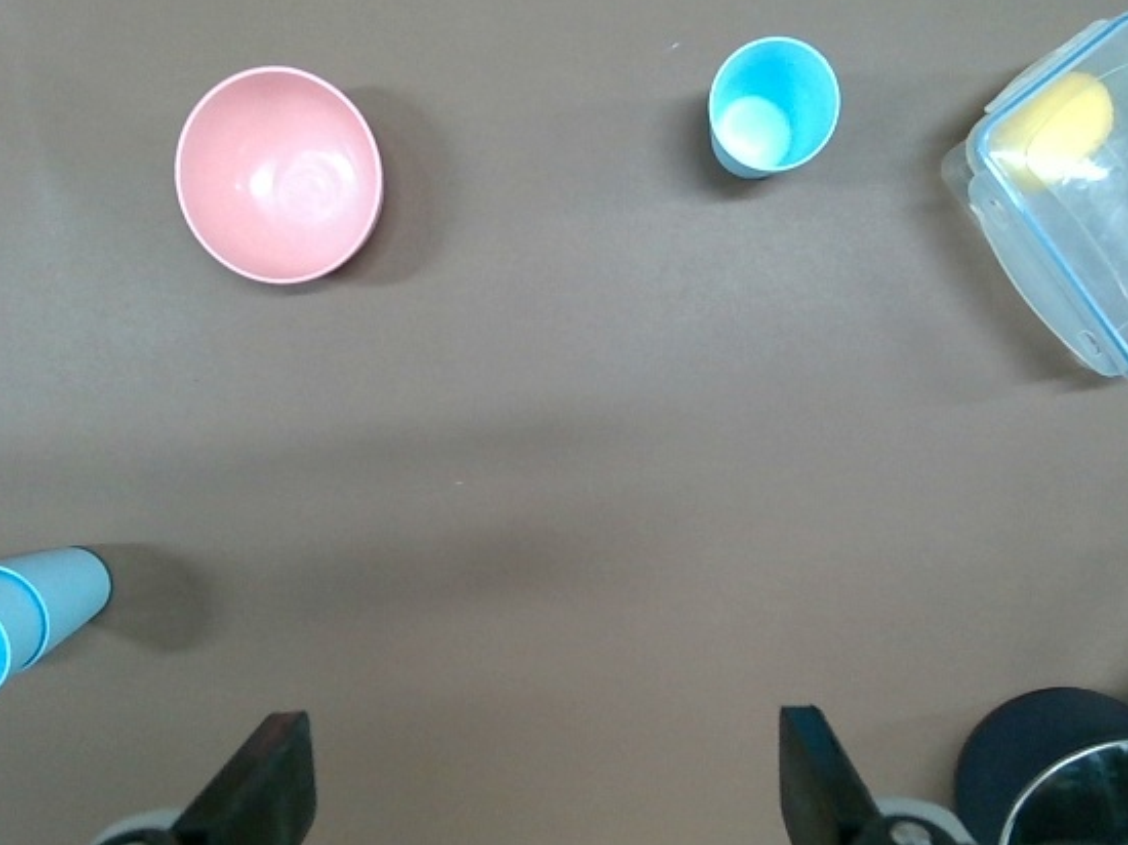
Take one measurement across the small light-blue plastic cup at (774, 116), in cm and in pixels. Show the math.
Actual size ≈ 8.8 cm
Edges: (774, 37), (774, 173)
Apparent size = 173 - 37 = 136 px
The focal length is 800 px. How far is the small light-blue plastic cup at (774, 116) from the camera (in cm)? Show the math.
Depth = focal length × actual size / apparent size = 800 × 8.8 / 136 = 51.8 cm
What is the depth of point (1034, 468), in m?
0.565
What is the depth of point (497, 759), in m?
0.606
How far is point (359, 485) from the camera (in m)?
0.581
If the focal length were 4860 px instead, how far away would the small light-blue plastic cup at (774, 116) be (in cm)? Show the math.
Depth = focal length × actual size / apparent size = 4860 × 8.8 / 136 = 314.5 cm
